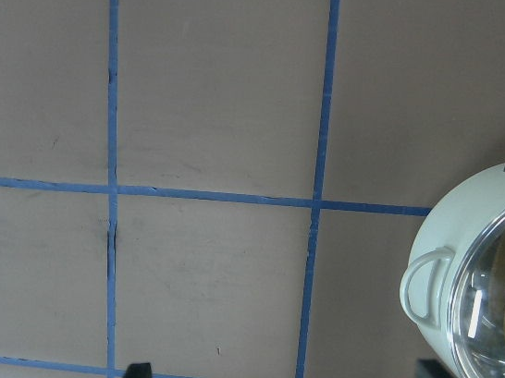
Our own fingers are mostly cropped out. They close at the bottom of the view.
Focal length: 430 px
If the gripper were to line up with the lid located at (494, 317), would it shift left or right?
That's right.

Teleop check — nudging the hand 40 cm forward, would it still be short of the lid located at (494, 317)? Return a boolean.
False

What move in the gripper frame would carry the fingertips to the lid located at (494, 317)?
It's 24.1 cm right, 7.4 cm down and 26.9 cm forward.

